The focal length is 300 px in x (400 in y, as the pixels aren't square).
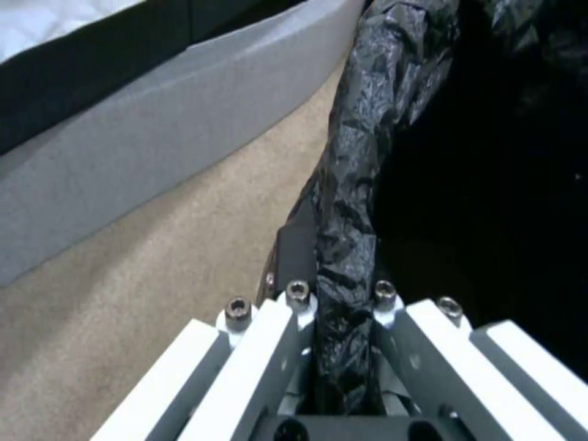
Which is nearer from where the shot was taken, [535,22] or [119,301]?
[535,22]

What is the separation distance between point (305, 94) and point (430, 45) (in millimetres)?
649

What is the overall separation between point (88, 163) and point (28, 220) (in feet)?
0.305

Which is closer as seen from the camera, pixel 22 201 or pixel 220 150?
pixel 22 201

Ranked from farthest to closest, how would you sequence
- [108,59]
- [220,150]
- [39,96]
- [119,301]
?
[220,150]
[119,301]
[108,59]
[39,96]

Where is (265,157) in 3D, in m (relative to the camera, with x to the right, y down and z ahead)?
(-0.063, -0.105, 0.663)

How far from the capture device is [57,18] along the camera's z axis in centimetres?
26.7

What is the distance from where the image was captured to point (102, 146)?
419mm

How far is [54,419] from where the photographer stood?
37.0 cm

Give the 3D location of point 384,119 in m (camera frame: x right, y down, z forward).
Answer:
(0.036, -0.030, 0.118)

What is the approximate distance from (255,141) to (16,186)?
418mm

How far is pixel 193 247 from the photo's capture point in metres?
0.526

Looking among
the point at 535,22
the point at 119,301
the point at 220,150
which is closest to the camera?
the point at 535,22

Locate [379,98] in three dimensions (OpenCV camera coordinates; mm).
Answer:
(34, -36, 118)

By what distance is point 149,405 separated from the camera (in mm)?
63

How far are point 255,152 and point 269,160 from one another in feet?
0.115

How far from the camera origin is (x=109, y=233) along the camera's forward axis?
1.649 feet

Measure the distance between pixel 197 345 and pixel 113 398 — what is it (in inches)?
16.23

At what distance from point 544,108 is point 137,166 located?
0.508 metres

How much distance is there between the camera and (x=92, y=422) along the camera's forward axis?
37.7 centimetres

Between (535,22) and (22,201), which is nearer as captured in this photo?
(535,22)

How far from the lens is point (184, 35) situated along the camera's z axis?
46.0 centimetres

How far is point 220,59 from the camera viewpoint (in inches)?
19.83
